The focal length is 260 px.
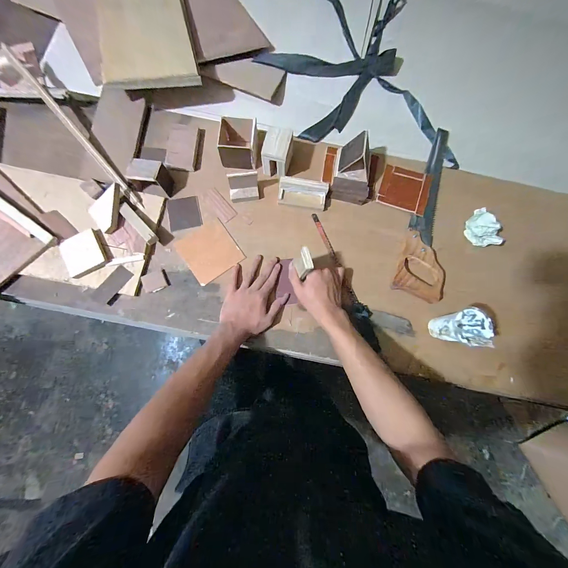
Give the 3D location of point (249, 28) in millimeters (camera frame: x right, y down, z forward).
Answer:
(-80, -600, 607)

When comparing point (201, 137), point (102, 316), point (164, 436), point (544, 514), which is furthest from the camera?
point (544, 514)

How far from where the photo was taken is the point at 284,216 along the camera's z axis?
571 millimetres

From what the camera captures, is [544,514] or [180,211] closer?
[180,211]

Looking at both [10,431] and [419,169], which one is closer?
[419,169]

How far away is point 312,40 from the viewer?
24.86 inches

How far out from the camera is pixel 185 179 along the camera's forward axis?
0.564m

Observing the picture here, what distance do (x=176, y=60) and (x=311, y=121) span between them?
30.9 centimetres

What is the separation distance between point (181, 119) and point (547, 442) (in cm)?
218.3

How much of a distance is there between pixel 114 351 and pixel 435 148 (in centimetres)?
156.9

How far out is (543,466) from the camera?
138.8 cm

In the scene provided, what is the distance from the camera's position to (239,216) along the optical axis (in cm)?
56.7

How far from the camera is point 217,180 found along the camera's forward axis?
0.574m

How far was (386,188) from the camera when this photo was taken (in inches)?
23.22

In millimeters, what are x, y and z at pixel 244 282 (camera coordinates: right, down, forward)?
(-80, -4, 522)

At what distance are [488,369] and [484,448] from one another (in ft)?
3.780

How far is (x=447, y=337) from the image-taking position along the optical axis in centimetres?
48.9

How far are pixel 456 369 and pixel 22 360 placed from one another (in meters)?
1.784

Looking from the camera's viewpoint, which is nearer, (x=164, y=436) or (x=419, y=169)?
(x=164, y=436)

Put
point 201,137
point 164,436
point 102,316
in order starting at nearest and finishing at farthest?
point 164,436 < point 102,316 < point 201,137

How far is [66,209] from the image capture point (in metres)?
0.515

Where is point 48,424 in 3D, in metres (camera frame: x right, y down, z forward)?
(-1.113, 0.663, 1.223)

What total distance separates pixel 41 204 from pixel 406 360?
0.788m
